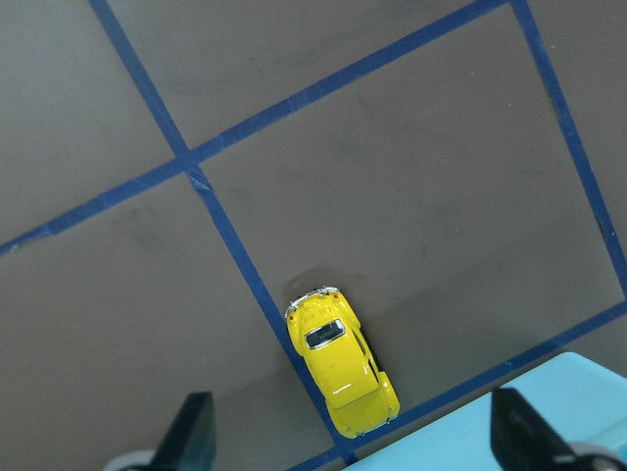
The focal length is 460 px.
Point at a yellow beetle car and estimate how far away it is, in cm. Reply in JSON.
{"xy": [327, 338], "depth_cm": 29.0}
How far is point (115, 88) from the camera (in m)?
0.289
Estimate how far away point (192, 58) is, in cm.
28.8
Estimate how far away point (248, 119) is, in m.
0.296
